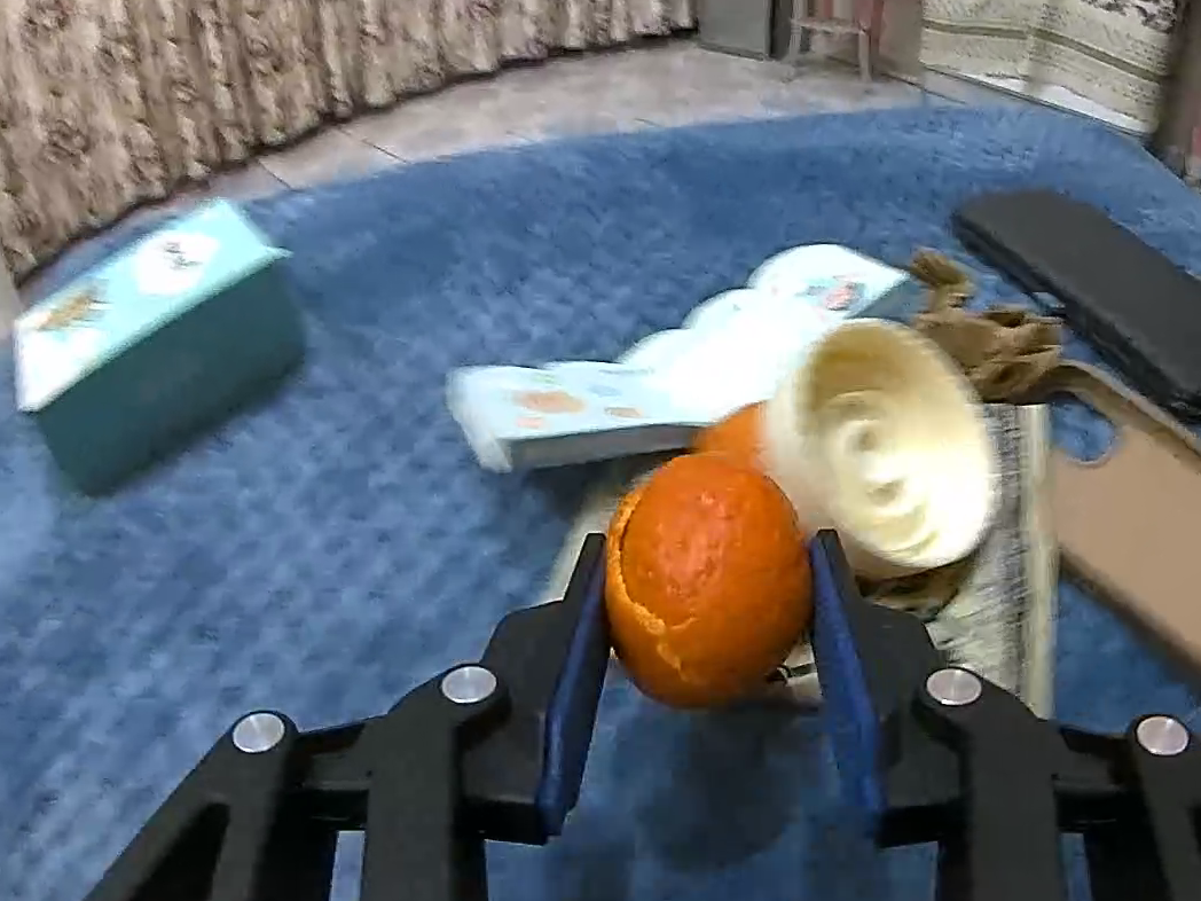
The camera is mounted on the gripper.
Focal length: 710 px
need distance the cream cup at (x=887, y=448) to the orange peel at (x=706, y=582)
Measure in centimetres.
8 centimetres or so.
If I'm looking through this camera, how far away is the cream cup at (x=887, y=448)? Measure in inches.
Close to 6 inches.
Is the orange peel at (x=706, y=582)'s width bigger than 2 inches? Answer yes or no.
No
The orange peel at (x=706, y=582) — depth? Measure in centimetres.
10 centimetres.
